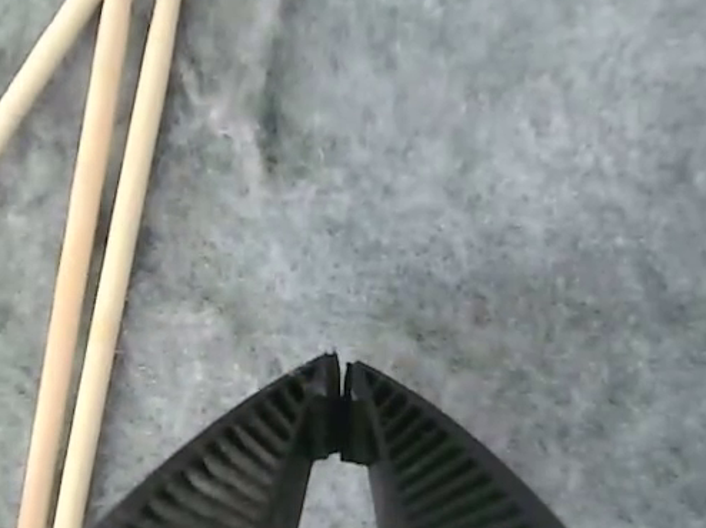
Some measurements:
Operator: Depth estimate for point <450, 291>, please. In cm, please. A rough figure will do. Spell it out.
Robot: thirteen centimetres
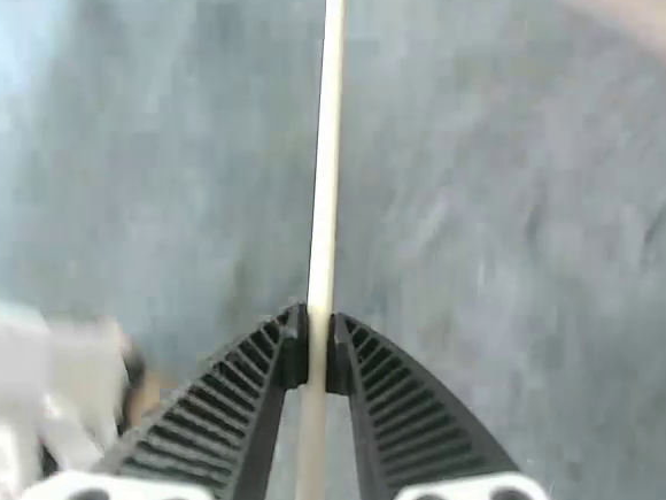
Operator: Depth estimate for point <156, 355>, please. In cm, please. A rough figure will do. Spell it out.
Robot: twenty-five centimetres
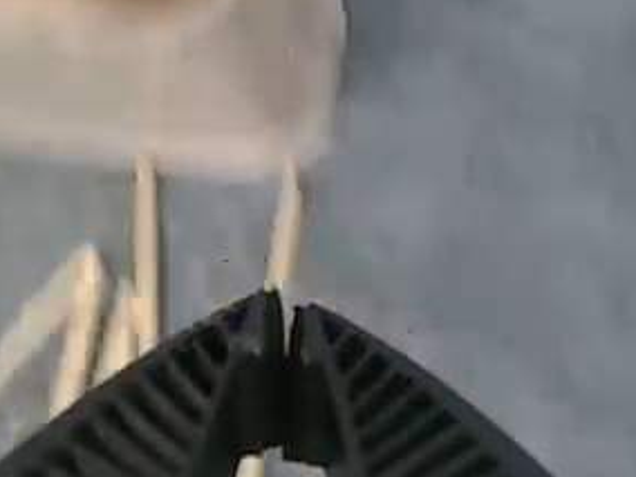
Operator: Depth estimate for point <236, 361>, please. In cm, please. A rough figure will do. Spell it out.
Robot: eleven centimetres
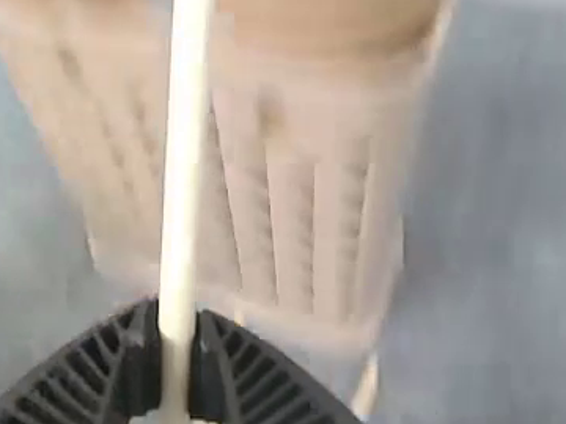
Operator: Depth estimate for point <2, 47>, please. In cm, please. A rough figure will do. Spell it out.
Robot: twenty-three centimetres
